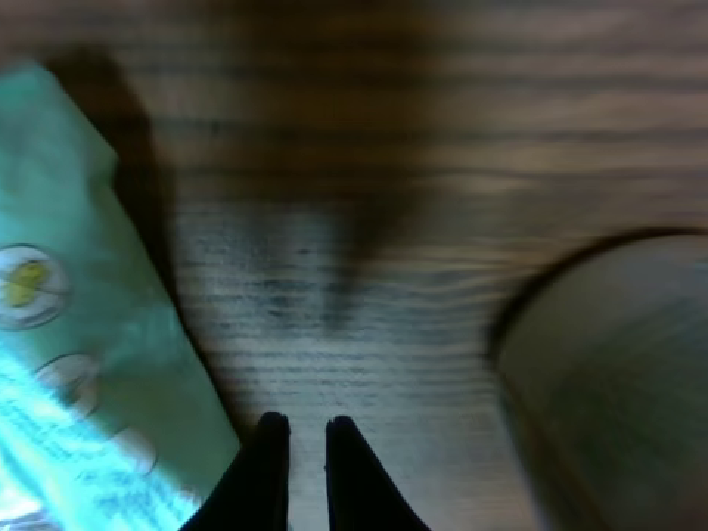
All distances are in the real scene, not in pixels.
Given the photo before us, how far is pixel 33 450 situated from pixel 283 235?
0.212ft

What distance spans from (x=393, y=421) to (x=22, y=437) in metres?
0.09

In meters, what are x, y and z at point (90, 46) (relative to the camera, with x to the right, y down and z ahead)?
(-0.047, -0.039, 0.081)

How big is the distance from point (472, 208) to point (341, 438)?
0.05 meters

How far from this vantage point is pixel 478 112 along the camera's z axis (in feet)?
0.30

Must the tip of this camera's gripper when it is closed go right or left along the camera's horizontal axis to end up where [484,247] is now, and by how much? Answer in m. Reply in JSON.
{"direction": "right", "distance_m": 0.037}

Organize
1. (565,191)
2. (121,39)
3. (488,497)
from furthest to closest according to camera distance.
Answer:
(488,497), (565,191), (121,39)

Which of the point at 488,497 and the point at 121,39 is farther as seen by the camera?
the point at 488,497

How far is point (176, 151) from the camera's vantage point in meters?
0.09

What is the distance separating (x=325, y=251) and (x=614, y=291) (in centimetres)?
5.8

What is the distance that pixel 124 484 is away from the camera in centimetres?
9.2

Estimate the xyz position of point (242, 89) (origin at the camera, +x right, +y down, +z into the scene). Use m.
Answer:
(-0.021, -0.033, 0.087)

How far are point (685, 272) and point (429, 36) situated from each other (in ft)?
0.22

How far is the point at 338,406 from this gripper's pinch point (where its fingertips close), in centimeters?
3.3

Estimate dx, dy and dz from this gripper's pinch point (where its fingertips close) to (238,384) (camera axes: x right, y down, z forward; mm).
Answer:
(-21, -4, 26)

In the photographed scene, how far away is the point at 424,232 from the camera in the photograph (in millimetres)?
104

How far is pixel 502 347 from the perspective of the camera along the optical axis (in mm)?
119

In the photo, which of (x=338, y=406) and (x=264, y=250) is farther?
(x=338, y=406)

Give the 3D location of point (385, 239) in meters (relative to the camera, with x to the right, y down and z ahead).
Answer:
(0.007, -0.006, 0.104)

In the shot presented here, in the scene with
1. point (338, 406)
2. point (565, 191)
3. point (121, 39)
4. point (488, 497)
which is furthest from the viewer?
point (488, 497)

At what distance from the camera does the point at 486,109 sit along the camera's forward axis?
0.304ft

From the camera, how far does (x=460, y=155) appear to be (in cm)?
9.7

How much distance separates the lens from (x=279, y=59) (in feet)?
0.28

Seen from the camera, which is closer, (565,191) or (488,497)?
(565,191)

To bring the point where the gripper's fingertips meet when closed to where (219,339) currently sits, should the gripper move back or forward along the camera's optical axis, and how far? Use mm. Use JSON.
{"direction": "forward", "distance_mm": 19}

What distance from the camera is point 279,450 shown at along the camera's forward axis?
0.08 m

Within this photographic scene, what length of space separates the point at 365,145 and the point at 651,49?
0.176 feet
